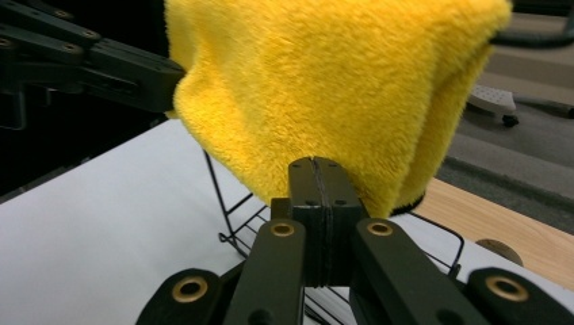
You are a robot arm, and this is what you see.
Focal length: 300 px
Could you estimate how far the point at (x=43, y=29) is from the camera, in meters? around 0.146 meters
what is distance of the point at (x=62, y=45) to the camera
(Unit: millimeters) around 139 millimeters
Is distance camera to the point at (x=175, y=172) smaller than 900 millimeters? yep
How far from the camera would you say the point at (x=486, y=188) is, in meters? around 1.189 meters
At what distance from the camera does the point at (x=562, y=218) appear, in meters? around 1.056 meters
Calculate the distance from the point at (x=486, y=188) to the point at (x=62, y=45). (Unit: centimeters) around 140.7 centimeters
